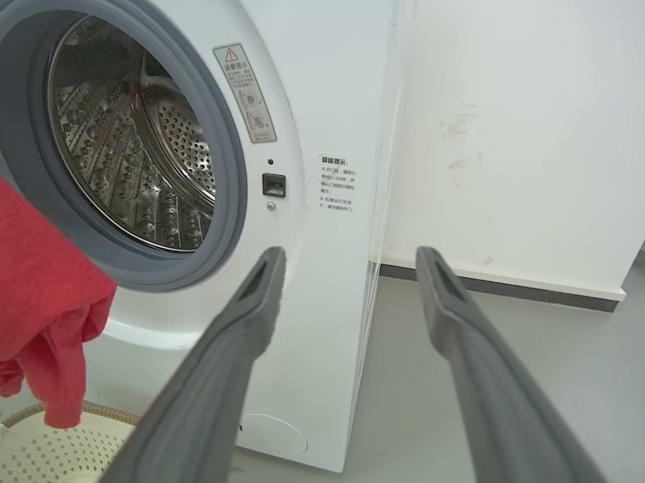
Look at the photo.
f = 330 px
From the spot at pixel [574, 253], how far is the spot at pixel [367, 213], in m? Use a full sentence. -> The segment joining the spot at pixel [574, 253] and the spot at pixel [367, 213] has a length of 0.844 metres.
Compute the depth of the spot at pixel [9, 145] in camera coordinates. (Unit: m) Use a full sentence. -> The distance from the camera to the spot at pixel [9, 145] is 0.415 metres.
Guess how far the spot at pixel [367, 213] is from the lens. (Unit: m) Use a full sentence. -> The spot at pixel [367, 213] has a depth from the camera of 0.295 metres.
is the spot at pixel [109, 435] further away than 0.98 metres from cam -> no
